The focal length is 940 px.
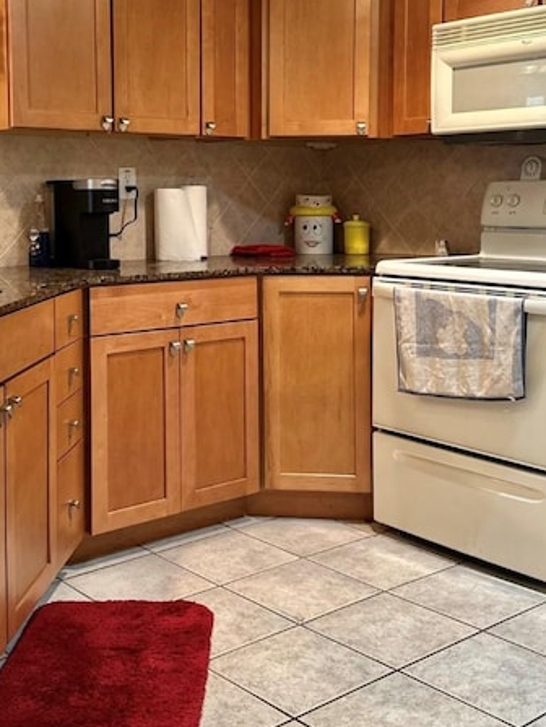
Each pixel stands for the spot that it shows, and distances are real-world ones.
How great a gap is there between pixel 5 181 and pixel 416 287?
4.94ft

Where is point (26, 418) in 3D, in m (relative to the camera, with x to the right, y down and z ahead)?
(-0.64, 0.14, 2.46)

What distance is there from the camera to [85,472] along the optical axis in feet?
9.97

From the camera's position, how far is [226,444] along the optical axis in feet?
11.1

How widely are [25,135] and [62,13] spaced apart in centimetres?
49

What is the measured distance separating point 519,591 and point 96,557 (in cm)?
133

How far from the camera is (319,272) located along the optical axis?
11.0ft

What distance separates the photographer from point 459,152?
12.0 feet

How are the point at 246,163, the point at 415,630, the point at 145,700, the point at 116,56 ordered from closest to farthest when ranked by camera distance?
the point at 145,700 → the point at 415,630 → the point at 116,56 → the point at 246,163

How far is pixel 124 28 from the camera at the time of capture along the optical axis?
10.6 ft

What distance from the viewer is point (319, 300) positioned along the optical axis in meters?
3.37

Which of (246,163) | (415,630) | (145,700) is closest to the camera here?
(145,700)

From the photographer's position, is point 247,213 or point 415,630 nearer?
point 415,630

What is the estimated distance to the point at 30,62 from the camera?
2.98 meters

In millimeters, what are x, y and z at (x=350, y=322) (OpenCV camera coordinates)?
(272, -149, 3376)

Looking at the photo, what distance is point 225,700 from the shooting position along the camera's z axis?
2292mm

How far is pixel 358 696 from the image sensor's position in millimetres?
2320

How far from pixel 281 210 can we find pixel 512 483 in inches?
66.9

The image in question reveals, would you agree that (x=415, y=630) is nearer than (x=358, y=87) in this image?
Yes

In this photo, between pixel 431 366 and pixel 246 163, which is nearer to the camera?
pixel 431 366

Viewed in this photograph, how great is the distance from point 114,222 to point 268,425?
0.99 m

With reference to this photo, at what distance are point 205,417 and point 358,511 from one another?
0.69 meters

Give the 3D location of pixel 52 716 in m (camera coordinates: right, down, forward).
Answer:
(-0.49, 0.78, 2.19)
